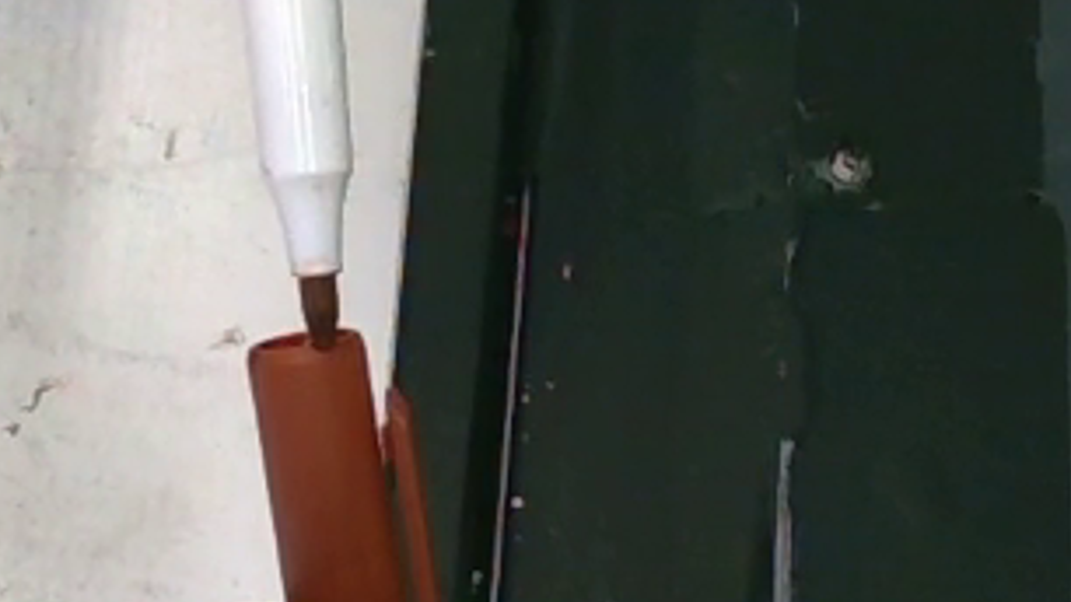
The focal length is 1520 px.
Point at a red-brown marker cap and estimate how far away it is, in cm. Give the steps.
Position in the image: (337, 477)
Edges: (282, 559), (420, 536)
Apparent span = √((420 − 282)² + (559 − 536)²) = 140 px
Real span ≈ 1.3 cm
Depth = focal length × real span / apparent span = 1520 × 1.3 / 140 = 14.1 cm
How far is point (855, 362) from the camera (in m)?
0.357
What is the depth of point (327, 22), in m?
0.128
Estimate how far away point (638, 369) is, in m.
0.352
